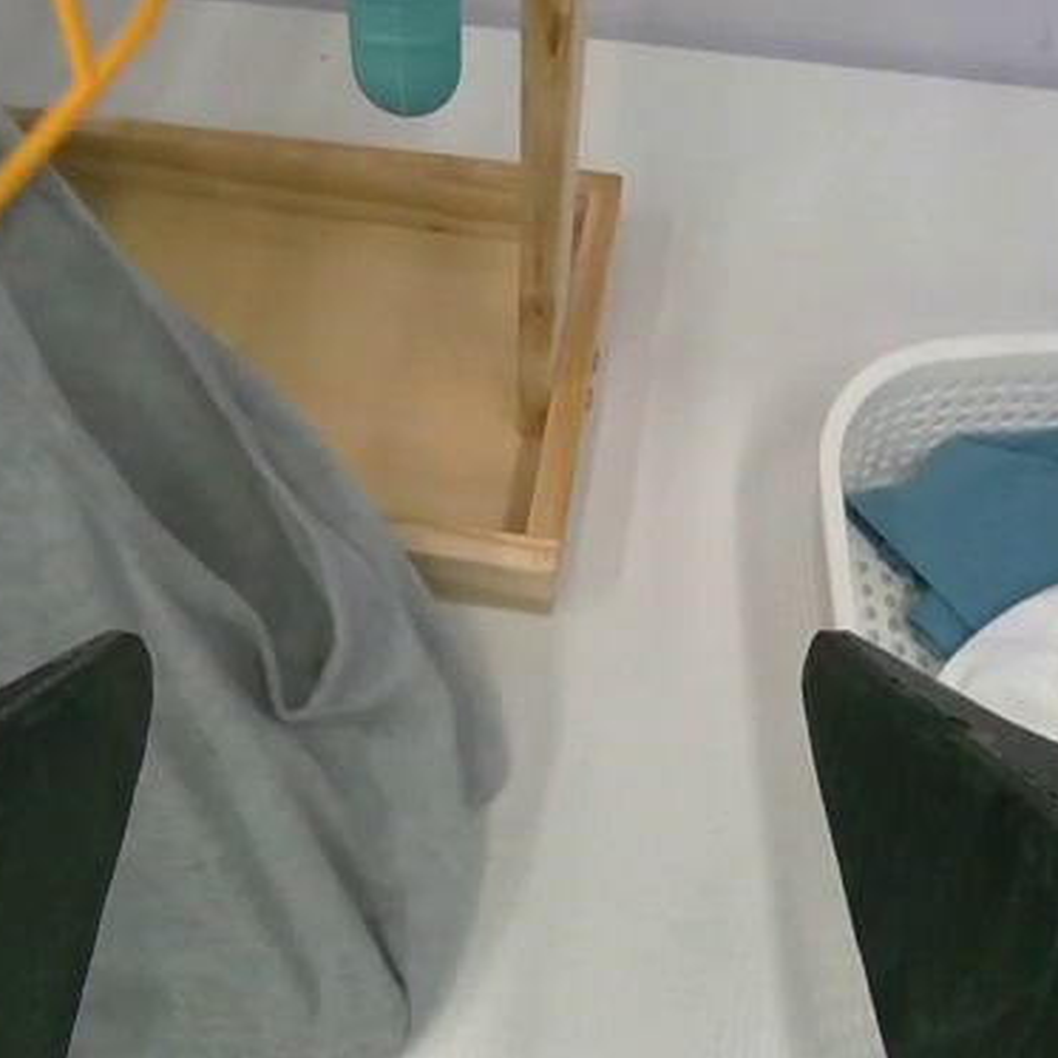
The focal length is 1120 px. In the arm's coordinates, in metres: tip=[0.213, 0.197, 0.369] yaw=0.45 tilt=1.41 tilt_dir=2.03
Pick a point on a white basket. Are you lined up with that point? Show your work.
White basket: at (920, 395)
Spot straight below the gripper: (515, 992)
Error right in the image ≈ 0.191 m
Error up in the image ≈ 0.244 m
Image right, in the arm's axes = (cos(yaw), sin(yaw)) = (cos(0.45), sin(0.45)) = (0.900, 0.435)
Image up, in the arm's axes = (-sin(yaw), cos(yaw)) = (-0.435, 0.900)
Move = error right * image right + error up * image up = 0.191 * (0.900, 0.435) + 0.244 * (-0.435, 0.900) = (0.066, 0.303) m
New position = tip + move = (0.213, 0.197) + (0.066, 0.303) = (0.279, 0.500) m
Distance to move = sqrt(0.066^2 + 0.303^2) = 0.310 m
Lined up (within 0.02 m)? 0.310 >= 0.02, so no
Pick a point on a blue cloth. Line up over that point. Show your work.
Blue cloth: at (1008, 514)
Spot straight below the gripper: (515, 992)
Error right in the image ≈ 0.233 m
Error up in the image ≈ 0.199 m
Image right, in the arm's axes = (cos(yaw), sin(yaw)) = (cos(0.45), sin(0.45)) = (0.900, 0.435)
Image up, in the arm's axes = (-sin(yaw), cos(yaw)) = (-0.435, 0.900)
Move = error right * image right + error up * image up = 0.233 * (0.900, 0.435) + 0.199 * (-0.435, 0.900) = (0.123, 0.280) m
New position = tip + move = (0.213, 0.197) + (0.123, 0.280) = (0.336, 0.477) m
Distance to move = sqrt(0.123^2 + 0.280^2) = 0.306 m
Already lined up (within 0.02 m)? 0.306 >= 0.02, so no
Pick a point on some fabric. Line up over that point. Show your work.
Fabric: at (253, 948)
Spot straight below the gripper: (515, 992)
Error right in the image ≈ -0.092 m
Error up in the image ≈ 0.005 m
Image right, in the arm's axes = (cos(yaw), sin(yaw)) = (cos(0.45), sin(0.45)) = (0.900, 0.435)
Image up, in the arm's axes = (-sin(yaw), cos(yaw)) = (-0.435, 0.900)
Move = error right * image right + error up * image up = -0.092 * (0.900, 0.435) + 0.005 * (-0.435, 0.900) = (-0.085, -0.036) m
New position = tip + move = (0.213, 0.197) + (-0.085, -0.036) = (0.128, 0.161) m
Distance to move = sqrt((-0.085)^2 + (-0.036)^2) = 0.092 m
Already lined up (within 0.02 m)? 0.092 >= 0.02, so no
